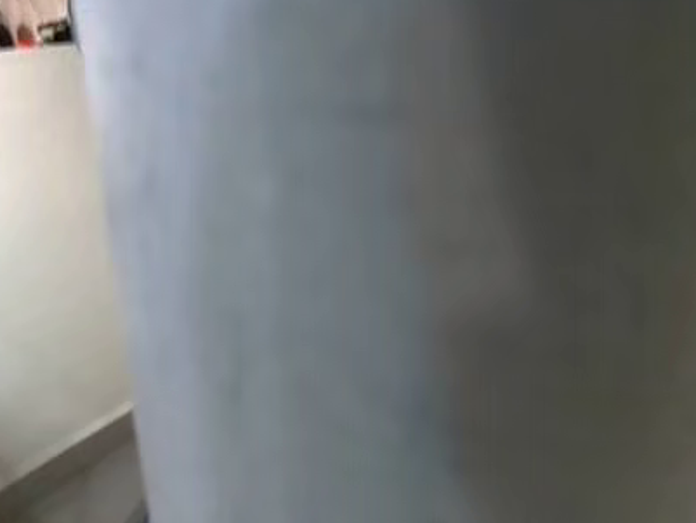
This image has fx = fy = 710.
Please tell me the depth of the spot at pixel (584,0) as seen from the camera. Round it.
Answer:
The camera is 4 cm from the spot at pixel (584,0).
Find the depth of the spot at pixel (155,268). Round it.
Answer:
I'd estimate 5 cm.
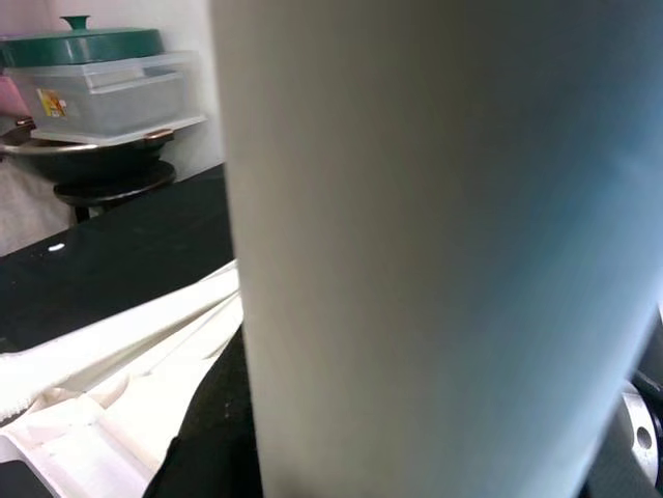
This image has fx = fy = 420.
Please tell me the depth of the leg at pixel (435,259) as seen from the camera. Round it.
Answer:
The camera is 5 cm from the leg at pixel (435,259).
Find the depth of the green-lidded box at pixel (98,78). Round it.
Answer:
I'd estimate 75 cm.
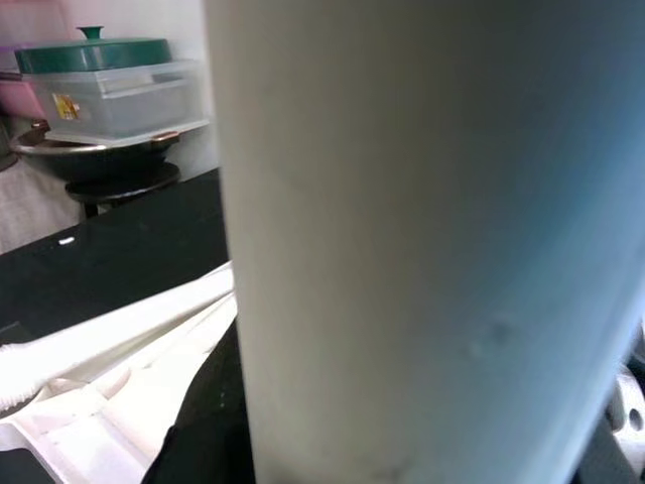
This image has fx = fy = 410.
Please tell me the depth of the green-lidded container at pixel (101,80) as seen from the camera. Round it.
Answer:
The camera is 76 cm from the green-lidded container at pixel (101,80).
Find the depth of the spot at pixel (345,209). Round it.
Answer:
I'd estimate 5 cm.
